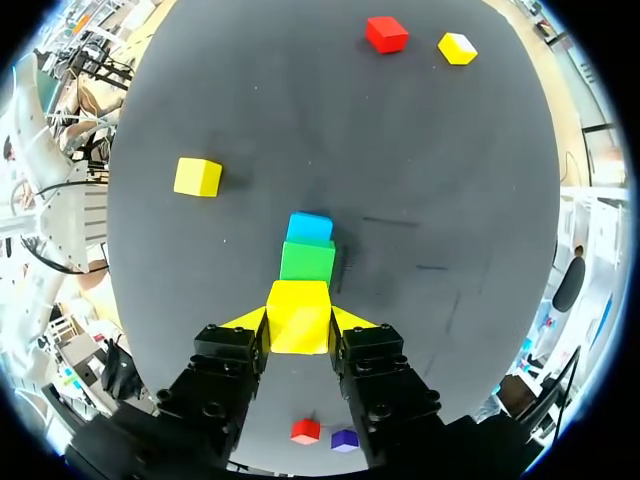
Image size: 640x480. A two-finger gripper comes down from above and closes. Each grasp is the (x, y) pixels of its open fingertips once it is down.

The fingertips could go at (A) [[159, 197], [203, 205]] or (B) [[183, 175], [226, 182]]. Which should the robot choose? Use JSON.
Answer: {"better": "B", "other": "finger_hits_object"}

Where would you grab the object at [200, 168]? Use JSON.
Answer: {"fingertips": [[195, 203], [205, 152]]}

